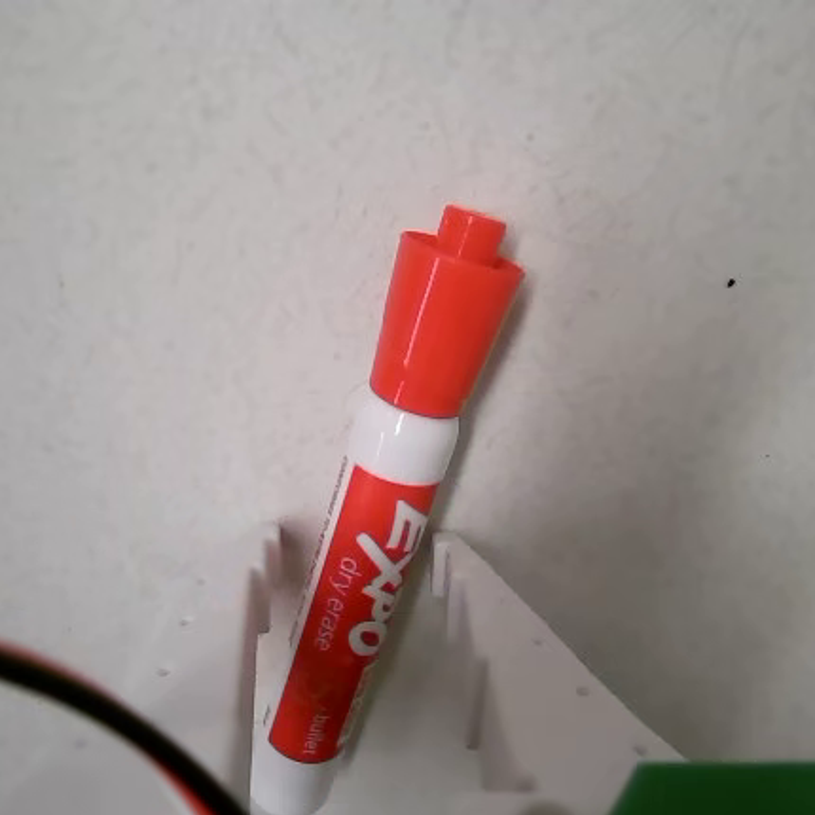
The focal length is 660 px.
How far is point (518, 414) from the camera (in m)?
0.120
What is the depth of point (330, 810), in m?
0.177
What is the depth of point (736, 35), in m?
0.094
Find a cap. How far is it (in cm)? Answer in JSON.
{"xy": [446, 328], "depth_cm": 10.4}
